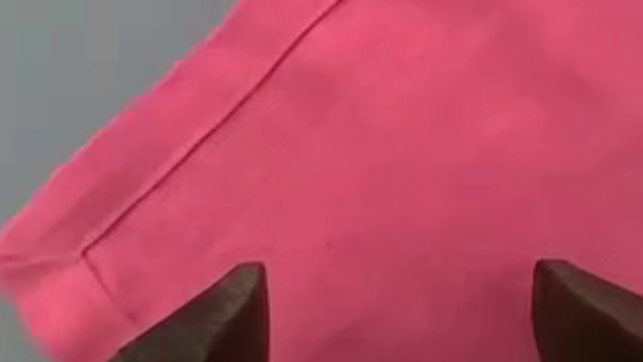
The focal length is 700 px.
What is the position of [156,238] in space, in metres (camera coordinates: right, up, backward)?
(-0.031, -0.011, -0.131)

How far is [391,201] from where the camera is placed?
126 millimetres

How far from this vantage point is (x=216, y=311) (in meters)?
0.08

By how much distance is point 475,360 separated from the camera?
4.73 inches

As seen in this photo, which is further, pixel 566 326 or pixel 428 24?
pixel 428 24

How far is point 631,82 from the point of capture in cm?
12.5

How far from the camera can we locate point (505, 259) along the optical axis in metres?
0.12

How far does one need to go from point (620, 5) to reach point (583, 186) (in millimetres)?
35

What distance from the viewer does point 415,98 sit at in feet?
0.42

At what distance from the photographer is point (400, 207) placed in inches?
4.95

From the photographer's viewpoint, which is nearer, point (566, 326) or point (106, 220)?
point (566, 326)

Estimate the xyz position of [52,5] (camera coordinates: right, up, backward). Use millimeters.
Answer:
(-54, 36, -141)

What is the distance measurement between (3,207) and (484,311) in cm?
9.2

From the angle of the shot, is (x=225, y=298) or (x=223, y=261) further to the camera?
(x=223, y=261)

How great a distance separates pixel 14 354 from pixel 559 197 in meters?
0.10

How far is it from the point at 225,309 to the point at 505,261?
58mm

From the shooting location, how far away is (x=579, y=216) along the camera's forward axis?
4.78 inches

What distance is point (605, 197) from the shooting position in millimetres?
121

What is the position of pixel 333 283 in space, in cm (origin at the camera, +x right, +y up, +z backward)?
(0.2, -1.8, -12.5)
